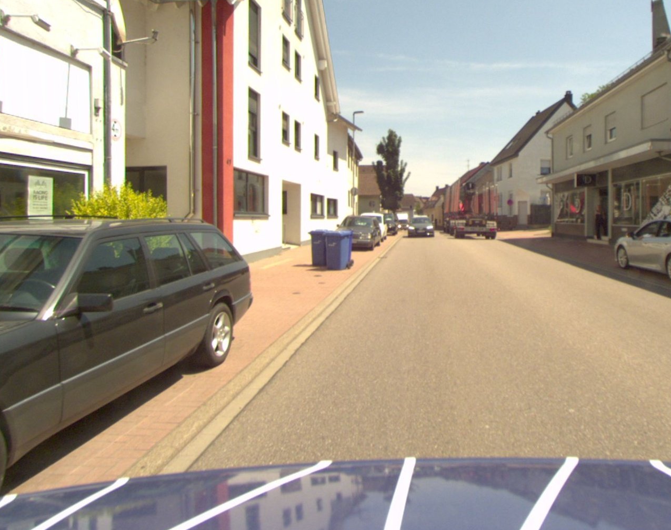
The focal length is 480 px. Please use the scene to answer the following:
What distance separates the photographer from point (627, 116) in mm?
17283

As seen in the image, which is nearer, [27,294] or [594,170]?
[27,294]

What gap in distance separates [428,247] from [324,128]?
8148 millimetres

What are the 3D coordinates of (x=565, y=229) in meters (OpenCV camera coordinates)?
(13.52, -2.04, 26.14)

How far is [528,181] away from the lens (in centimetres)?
4093

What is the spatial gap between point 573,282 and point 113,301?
10.1 meters

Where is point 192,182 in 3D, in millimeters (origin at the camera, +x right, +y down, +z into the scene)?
(-3676, -2266, 13414)

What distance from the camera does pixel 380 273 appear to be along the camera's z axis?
13594 millimetres

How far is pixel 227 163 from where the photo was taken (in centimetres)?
1353

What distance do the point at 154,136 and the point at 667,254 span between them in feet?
43.6

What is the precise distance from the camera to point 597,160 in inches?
713

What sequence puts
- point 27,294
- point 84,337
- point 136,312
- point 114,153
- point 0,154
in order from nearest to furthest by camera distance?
1. point 84,337
2. point 136,312
3. point 27,294
4. point 0,154
5. point 114,153

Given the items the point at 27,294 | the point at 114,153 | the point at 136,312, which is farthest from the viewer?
the point at 114,153

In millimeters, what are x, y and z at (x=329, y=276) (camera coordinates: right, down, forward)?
(-56, 262, 12916)

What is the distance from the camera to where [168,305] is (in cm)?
435

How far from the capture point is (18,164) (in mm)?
6986

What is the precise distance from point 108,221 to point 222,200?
566 centimetres

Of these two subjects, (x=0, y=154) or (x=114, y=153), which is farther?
(x=114, y=153)

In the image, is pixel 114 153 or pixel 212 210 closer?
pixel 114 153

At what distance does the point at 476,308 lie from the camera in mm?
8096

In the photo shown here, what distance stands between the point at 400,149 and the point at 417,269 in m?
33.6

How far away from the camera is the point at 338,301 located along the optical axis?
30.8 feet

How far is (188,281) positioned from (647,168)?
1743 centimetres
